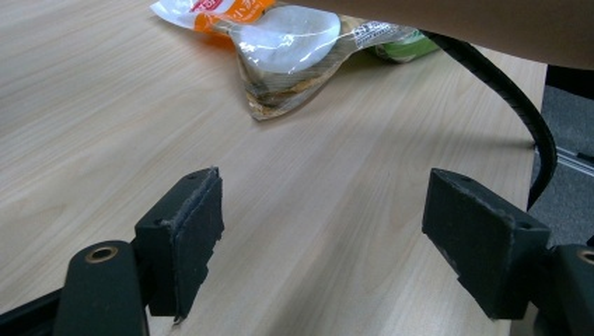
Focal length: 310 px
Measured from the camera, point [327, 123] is 23 centimeters away.
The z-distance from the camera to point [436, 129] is 24 centimeters.
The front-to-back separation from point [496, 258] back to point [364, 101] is 18 centimeters.
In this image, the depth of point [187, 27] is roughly 29 centimeters.
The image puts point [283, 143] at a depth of 22 centimeters.
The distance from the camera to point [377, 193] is 20 centimeters.
